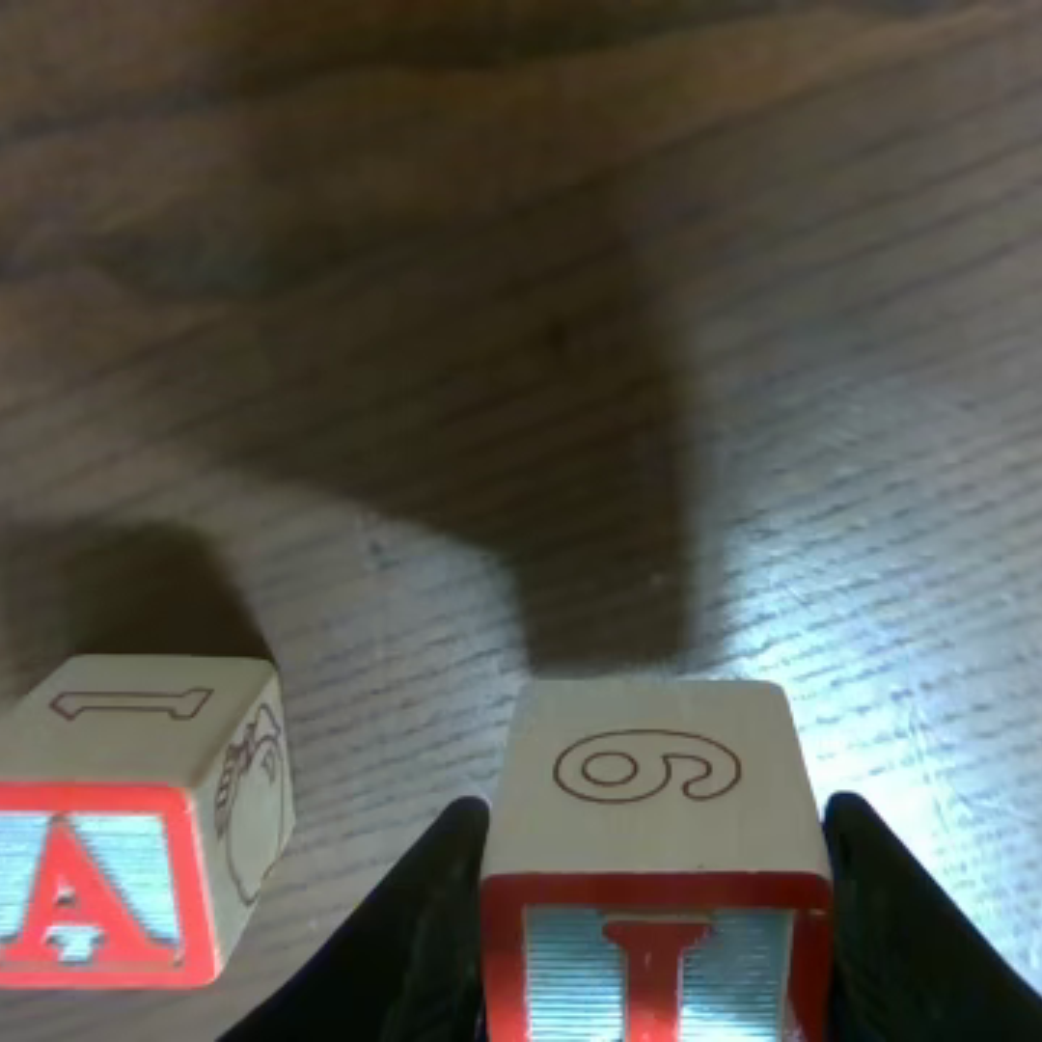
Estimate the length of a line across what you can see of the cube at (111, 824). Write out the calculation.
True span: about 4.2 cm
Edge pixels: (111, 655), (111, 988)
Span in the image = 988 - 655 = 333 px
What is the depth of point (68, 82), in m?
0.107
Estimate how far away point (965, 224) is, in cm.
11.5
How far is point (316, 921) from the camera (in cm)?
6.9
